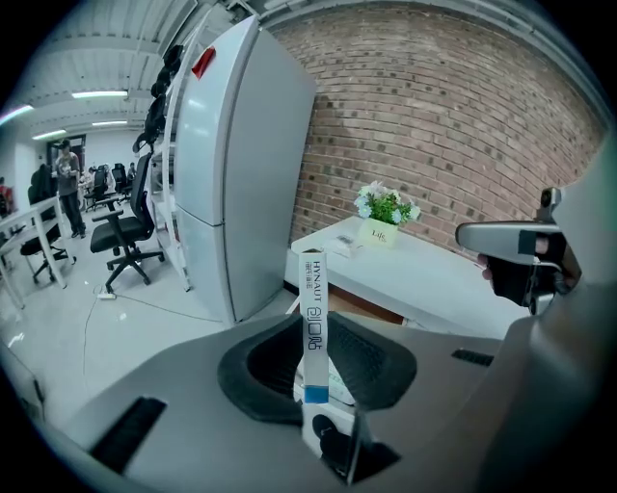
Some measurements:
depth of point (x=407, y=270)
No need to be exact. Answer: 33 cm
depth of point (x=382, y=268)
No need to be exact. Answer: 31 cm
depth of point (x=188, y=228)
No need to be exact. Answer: 62 cm
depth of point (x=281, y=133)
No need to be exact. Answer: 57 cm
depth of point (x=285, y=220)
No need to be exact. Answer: 89 cm
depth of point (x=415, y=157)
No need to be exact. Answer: 56 cm
